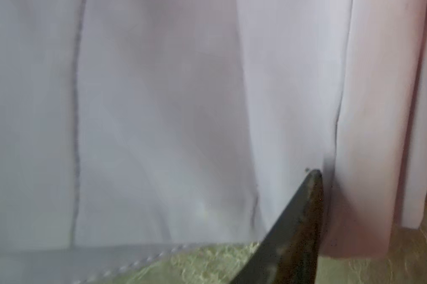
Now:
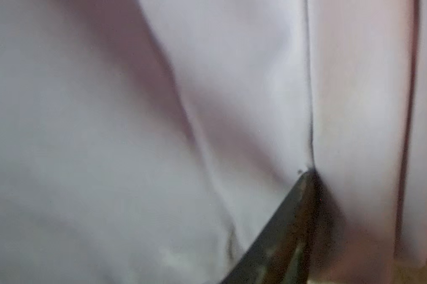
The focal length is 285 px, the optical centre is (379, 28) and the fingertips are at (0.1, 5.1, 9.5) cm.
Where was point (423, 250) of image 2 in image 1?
[419, 214]
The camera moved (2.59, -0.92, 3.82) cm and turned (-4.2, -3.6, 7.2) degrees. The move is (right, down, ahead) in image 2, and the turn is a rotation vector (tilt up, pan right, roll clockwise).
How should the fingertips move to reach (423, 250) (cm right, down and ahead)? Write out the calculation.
In image 1: (419, 214)
Lens distortion: small
Without the rotation = (419, 214) rotated by (4.2, 3.6, -7.2) degrees = (456, 180)
Parallax in y = 180 - 250 = -70 px
Pixels from centre = 180 - 28 = 152 px
Depth = (focal length · move down - pixels from centre · move ahead) / parallax = (285 · (-0.92) - 152 · 3.82) / (-70) = (-262.2 - 580.64) / (-70) = -842.84 / (-70) = 12.0 cm
Right of the camera ≈ 1.9 cm
Down from the camera ≈ 8.8 cm
From the fingertips = (right, down, depth) - fingertips = (1.9, 8.8, 12.0) - (0.1, 5.1, 9.5) = (1.8, 3.7, 2.5) cm
If I closed now, would that point be between the fingertips? no
